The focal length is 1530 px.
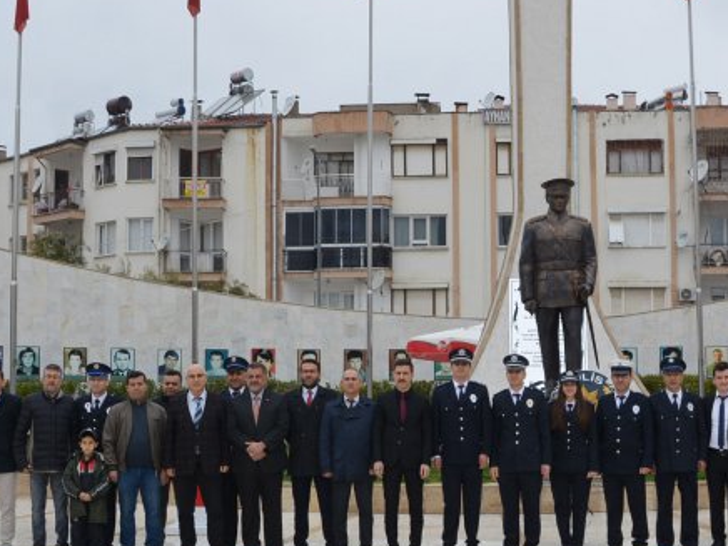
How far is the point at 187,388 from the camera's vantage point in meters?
13.8

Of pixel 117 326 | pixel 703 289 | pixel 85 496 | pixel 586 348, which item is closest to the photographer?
pixel 85 496

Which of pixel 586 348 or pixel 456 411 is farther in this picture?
pixel 586 348

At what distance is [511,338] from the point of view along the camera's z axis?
2319 centimetres

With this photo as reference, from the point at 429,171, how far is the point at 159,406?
37.6 metres

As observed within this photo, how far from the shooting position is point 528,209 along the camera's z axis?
23.5 m

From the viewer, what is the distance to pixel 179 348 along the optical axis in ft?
117

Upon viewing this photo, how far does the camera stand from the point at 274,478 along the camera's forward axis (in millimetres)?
13418

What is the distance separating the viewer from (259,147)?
51915 mm

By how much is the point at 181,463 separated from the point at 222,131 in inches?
1541

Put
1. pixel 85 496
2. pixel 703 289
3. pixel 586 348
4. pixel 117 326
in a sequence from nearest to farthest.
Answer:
pixel 85 496, pixel 586 348, pixel 117 326, pixel 703 289

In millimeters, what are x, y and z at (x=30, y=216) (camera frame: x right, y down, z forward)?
(-12062, -2060, 56072)

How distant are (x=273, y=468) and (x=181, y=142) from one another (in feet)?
132

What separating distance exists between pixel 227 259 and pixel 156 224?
2.80 metres

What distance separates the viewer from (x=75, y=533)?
43.8ft

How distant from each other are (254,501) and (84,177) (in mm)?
42661

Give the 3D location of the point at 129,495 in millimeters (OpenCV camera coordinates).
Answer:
(-2069, 1962, 13635)

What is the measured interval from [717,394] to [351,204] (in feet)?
120

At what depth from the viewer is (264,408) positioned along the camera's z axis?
44.3 ft

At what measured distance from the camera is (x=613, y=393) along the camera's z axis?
13.7 metres

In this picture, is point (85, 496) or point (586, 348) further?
point (586, 348)

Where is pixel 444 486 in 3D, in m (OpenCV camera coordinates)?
(0.71, 1.88, 13.42)
